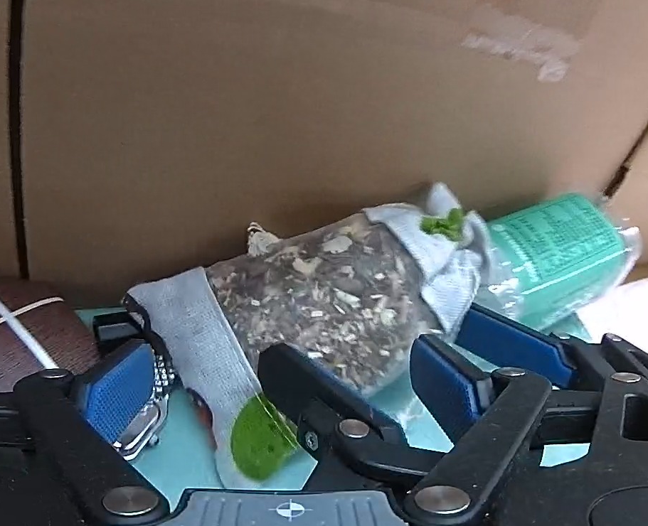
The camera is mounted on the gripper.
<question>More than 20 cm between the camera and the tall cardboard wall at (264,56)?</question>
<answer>No.</answer>
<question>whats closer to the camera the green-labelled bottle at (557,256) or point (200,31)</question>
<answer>point (200,31)</answer>
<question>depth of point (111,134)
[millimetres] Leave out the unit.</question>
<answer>140</answer>
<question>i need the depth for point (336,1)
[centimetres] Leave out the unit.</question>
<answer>13.4</answer>
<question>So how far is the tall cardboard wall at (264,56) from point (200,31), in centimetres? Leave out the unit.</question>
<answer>2.1</answer>
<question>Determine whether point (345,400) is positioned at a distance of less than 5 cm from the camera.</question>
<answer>No.</answer>
